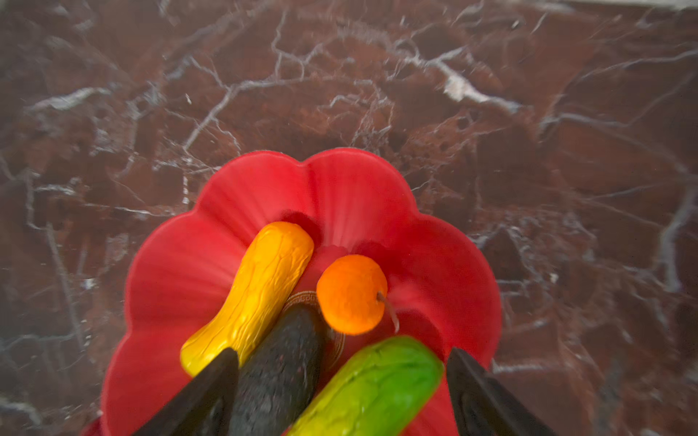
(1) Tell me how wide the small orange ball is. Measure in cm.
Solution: ~4.7cm
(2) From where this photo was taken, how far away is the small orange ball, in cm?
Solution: ~15.7cm
